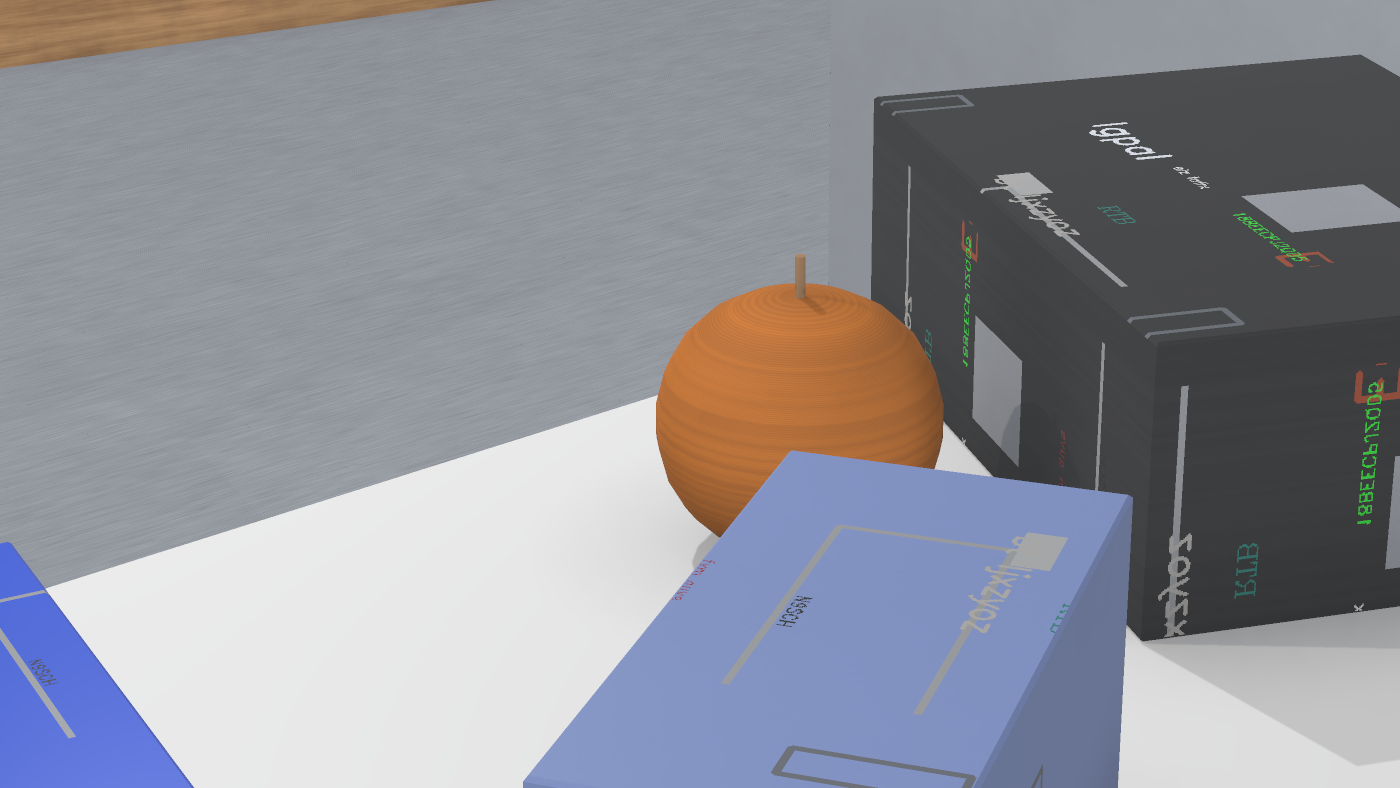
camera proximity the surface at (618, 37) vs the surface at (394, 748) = surface at (394, 748)
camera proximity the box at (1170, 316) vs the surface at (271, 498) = box at (1170, 316)
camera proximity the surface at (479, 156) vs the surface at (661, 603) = surface at (661, 603)
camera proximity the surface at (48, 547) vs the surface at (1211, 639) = surface at (1211, 639)
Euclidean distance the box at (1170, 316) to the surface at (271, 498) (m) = 2.14
